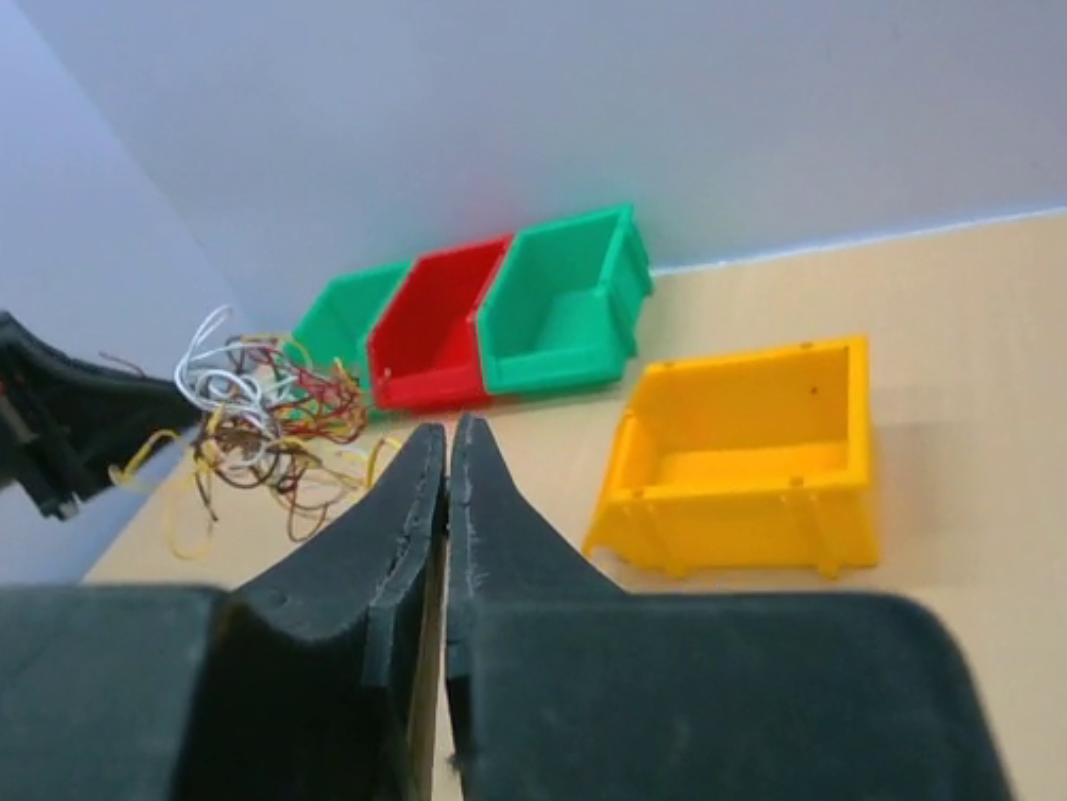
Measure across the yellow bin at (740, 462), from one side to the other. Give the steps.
True span ≈ 12.8 cm
Opposite edges: (720, 358), (732, 566)
Span in the image = √((732 − 720)² + (566 − 358)²) = 208 px
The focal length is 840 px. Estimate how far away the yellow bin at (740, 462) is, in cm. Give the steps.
Depth = focal length × true span ÷ span in the image = 840 × 12.8 ÷ 208 = 51.7 cm
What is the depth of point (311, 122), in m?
0.854
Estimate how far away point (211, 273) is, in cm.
107.0
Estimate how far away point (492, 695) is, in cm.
3.2
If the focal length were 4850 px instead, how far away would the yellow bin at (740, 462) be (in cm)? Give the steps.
Depth = focal length × true span ÷ span in the image = 4850 × 12.8 ÷ 208 = 298.5 cm
